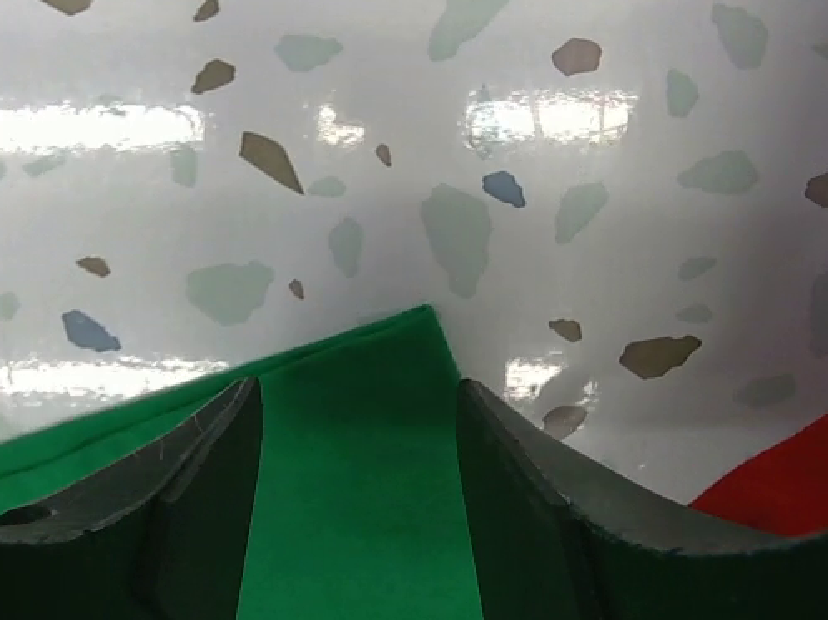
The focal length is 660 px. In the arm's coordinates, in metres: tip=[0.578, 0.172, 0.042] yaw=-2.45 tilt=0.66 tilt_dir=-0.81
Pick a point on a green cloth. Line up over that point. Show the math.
Green cloth: pixel (358, 610)
Spot straight below the gripper: (360, 374)
Error right in the image ≈ 0.000 m
Error up in the image ≈ -0.071 m
Image right, in the arm's axes = (cos(yaw), sin(yaw)) = (cos(-2.45), sin(-2.45)) = (-0.770, -0.638)
Image up, in the arm's axes = (-sin(yaw), cos(yaw)) = (0.638, -0.770)
Move = error right × image right + error up × image up = 0.000 × (-0.770, -0.638) + (-0.071) × (0.638, -0.770) = (-0.045, 0.055) m
Target = tip + move = (0.578, 0.172) + (-0.045, 0.055) = (0.533, 0.227) m
Distance to move = √((-0.045)² + 0.055²) = 0.071 m
Lined up before moving (within 0.02 m)? 0.071 ≥ 0.02, so no
